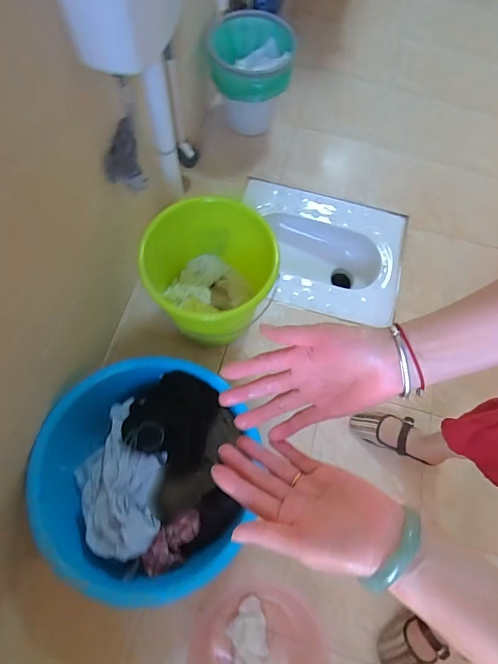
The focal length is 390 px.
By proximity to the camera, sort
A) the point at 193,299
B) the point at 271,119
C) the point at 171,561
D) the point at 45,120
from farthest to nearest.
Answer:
the point at 271,119 → the point at 193,299 → the point at 171,561 → the point at 45,120

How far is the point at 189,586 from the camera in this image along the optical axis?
2.576 ft

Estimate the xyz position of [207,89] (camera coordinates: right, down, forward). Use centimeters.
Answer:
(-13.2, -77.9, 125.6)

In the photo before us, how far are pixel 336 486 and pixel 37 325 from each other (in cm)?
74.7

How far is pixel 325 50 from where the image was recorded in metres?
1.44

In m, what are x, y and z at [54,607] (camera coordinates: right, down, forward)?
(-0.447, 0.631, 0.899)

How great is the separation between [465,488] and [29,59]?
1.29 meters

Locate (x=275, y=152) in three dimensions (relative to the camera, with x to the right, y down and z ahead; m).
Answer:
(0.102, -0.686, 1.499)

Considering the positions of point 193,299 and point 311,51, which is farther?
point 311,51

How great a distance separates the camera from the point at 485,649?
24.3 centimetres

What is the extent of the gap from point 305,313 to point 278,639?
81.0 centimetres

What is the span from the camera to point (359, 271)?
1383 mm

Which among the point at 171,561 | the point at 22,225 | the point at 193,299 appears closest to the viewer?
the point at 22,225

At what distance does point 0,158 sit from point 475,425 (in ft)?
3.02

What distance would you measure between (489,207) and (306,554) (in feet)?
4.87

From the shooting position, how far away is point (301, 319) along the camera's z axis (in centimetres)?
117.8

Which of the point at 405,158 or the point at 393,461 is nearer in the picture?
the point at 393,461

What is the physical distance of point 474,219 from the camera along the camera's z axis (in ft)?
4.45

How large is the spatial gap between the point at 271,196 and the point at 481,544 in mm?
1175

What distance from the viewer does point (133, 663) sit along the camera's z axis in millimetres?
878

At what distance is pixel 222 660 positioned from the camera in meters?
0.84

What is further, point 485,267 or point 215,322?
point 485,267

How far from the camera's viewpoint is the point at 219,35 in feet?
3.89
